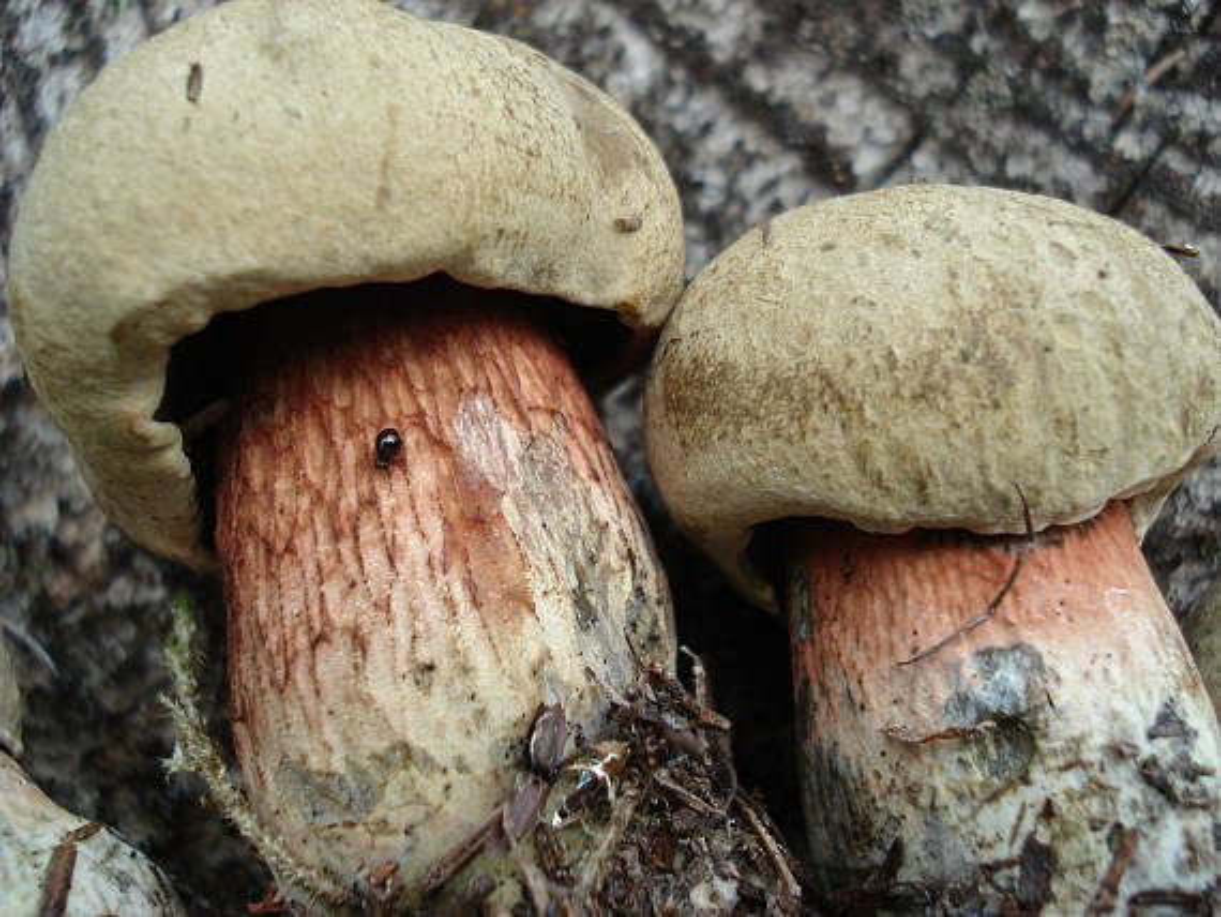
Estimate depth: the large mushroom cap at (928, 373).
21.2 cm.
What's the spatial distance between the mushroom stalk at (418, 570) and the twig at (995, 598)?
7.8 cm.
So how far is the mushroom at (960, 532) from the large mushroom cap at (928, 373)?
2.6 cm.
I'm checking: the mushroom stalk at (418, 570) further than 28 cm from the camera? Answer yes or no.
No.
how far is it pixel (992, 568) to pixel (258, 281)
10.5 cm.
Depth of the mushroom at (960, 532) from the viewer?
22.5 cm.
